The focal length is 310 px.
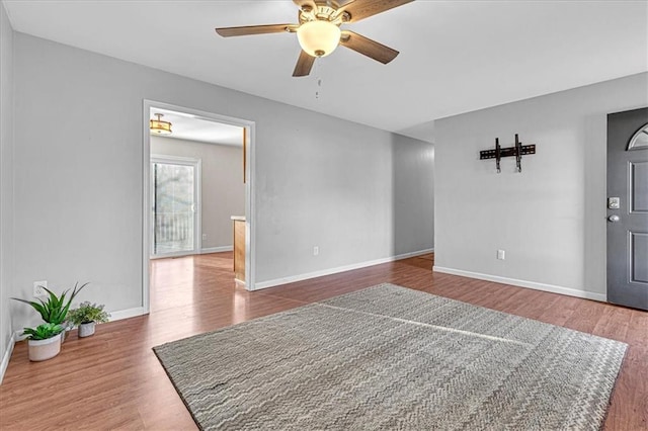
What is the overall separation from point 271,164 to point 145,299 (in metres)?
2.18

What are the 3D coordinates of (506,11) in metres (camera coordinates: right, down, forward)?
(1.33, -1.48, 2.22)

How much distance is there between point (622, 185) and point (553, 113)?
115 centimetres

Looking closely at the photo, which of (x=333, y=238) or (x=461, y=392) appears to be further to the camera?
(x=333, y=238)

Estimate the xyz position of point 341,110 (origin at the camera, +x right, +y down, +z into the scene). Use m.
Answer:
(0.27, -1.60, 4.66)

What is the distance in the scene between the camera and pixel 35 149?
2535mm

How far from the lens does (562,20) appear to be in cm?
233

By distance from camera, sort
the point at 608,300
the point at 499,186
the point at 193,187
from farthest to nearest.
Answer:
the point at 193,187
the point at 499,186
the point at 608,300

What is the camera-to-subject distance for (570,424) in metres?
1.51

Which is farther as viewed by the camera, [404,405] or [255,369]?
[255,369]

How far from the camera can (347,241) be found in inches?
206

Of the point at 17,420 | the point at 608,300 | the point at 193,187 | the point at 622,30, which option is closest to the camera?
the point at 17,420

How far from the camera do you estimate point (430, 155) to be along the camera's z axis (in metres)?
7.07

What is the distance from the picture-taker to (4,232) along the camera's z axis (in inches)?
82.1

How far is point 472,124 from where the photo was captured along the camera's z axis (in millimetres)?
4648

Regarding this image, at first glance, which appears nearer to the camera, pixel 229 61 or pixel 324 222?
pixel 229 61

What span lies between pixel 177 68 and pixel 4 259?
2.21m

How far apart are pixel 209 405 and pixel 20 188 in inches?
92.7

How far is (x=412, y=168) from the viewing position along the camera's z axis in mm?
6527

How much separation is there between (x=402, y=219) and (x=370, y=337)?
411 centimetres

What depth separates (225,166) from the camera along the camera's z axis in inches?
292

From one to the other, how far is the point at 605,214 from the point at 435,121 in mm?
2633

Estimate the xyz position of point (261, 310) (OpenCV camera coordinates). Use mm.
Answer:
(-656, 997, 3219)
